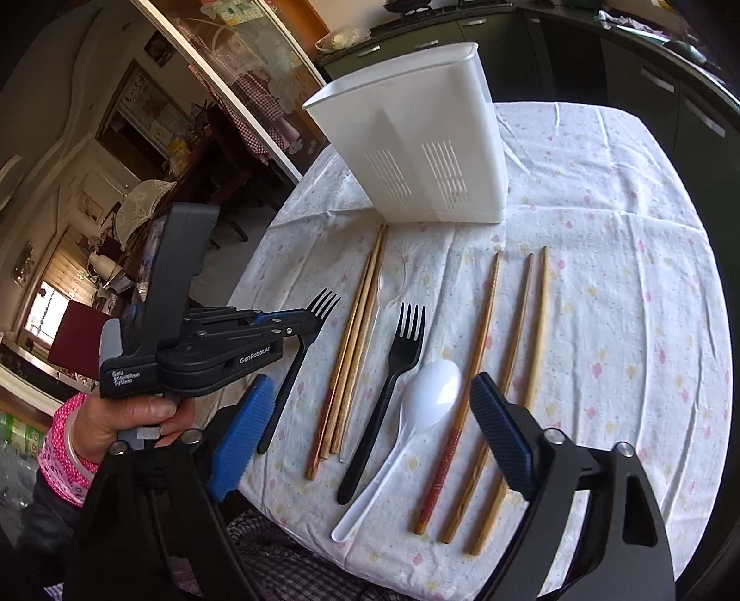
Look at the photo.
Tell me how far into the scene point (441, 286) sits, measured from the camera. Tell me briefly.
Close to 23.6 cm.
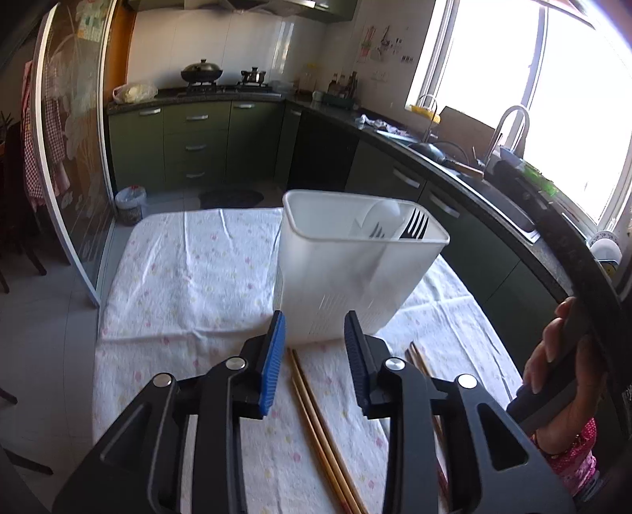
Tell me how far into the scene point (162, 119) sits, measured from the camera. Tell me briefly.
Close to 115.6 cm.
